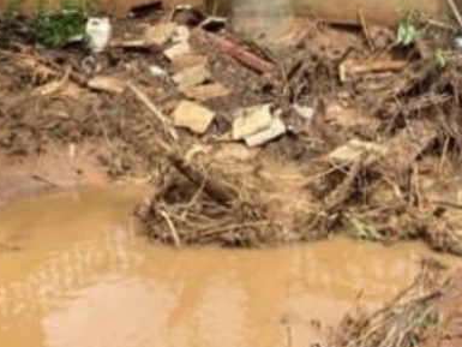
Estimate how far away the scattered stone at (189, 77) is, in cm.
1019.5
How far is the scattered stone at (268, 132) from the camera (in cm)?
942.2
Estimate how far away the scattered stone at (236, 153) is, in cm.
924.2
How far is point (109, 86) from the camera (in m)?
10.156
